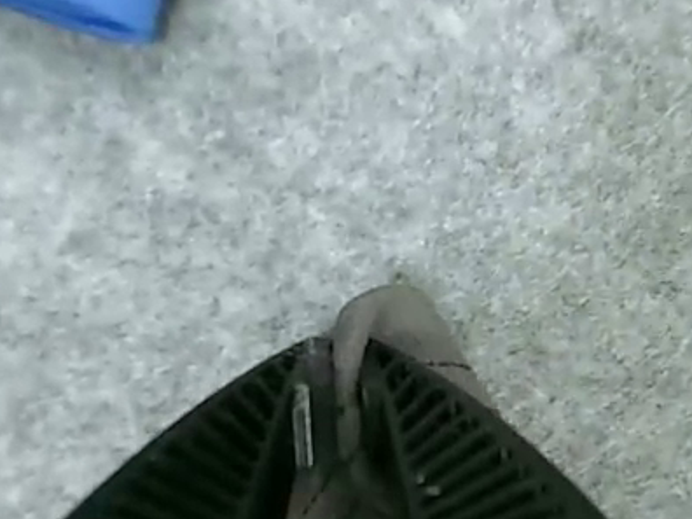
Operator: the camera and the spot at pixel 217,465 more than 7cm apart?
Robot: Yes
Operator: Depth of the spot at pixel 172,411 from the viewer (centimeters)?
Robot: ~12.6cm
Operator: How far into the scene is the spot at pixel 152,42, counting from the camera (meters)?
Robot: ~0.113m
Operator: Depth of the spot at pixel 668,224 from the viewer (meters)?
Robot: ~0.137m
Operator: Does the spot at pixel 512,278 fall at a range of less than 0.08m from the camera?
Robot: No
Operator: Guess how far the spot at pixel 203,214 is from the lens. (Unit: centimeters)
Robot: ~12.0cm
